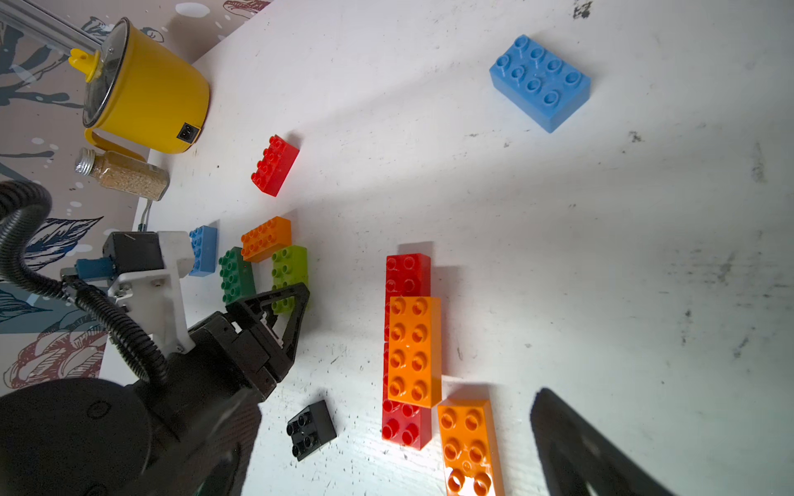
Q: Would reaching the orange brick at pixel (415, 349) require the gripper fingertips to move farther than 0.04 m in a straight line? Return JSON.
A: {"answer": true}
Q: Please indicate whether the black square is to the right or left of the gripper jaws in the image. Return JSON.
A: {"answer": "left"}
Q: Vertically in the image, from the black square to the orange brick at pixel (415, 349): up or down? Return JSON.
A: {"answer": "up"}
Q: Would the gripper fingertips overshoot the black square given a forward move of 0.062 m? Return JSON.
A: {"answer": false}
